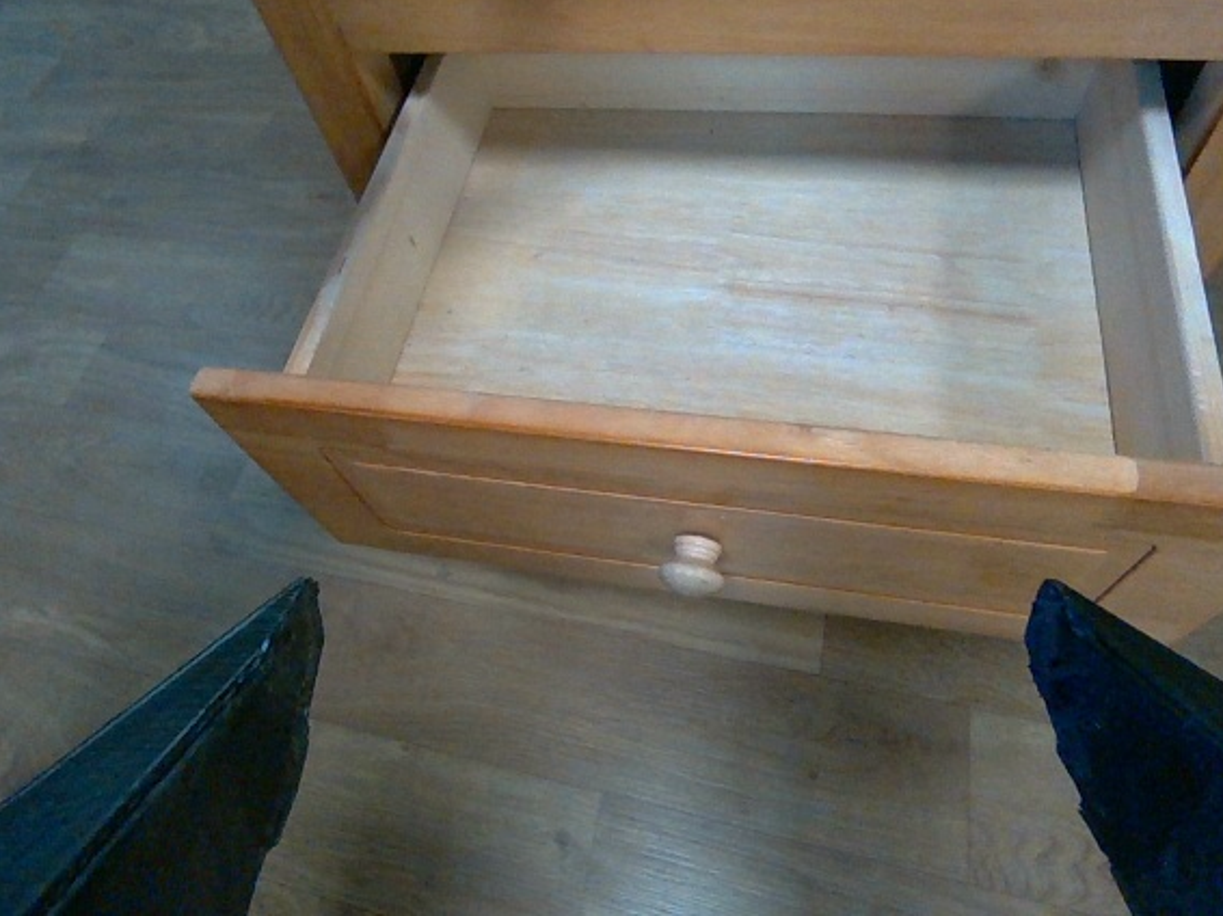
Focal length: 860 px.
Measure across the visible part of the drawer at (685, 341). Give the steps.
Actual size ≈ 34.5 cm
Edges: (304, 334), (1216, 352)
Size in pixels = √((1216 − 304)² + (352 − 334)²) = 912 px
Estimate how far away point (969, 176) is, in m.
0.434
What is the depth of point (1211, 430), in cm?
28.1
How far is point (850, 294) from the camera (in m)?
0.412
